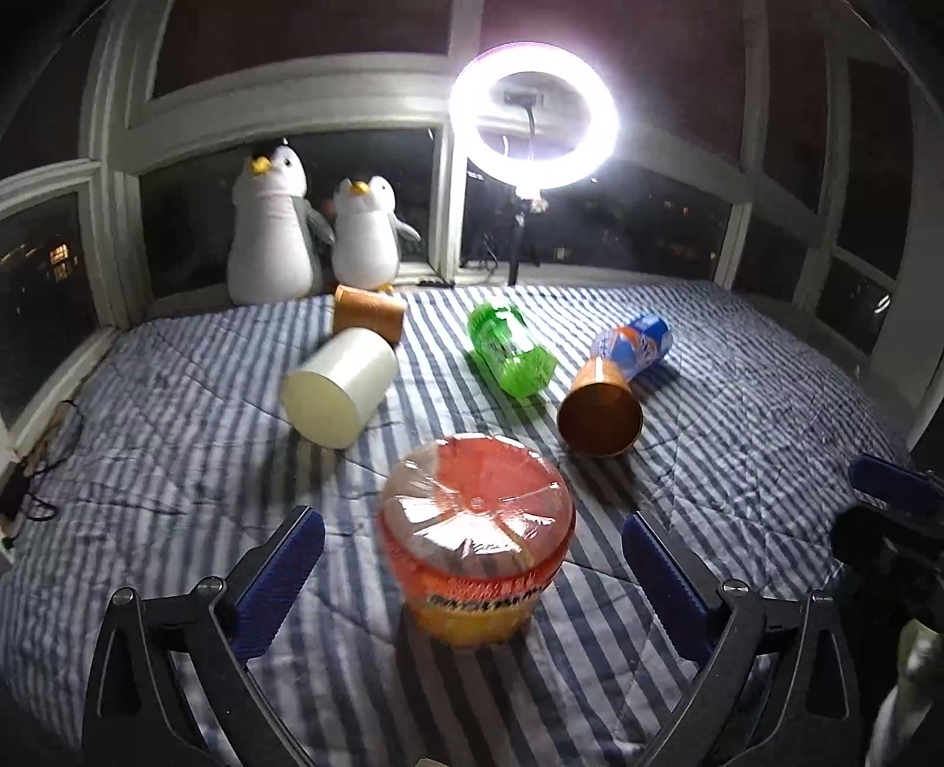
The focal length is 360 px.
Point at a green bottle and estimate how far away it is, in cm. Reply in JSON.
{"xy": [519, 363], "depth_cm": 34.4}
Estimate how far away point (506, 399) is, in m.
0.369
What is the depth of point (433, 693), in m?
0.145
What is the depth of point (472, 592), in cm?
11.7
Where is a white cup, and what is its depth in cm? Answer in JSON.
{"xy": [332, 395], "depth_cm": 25.9}
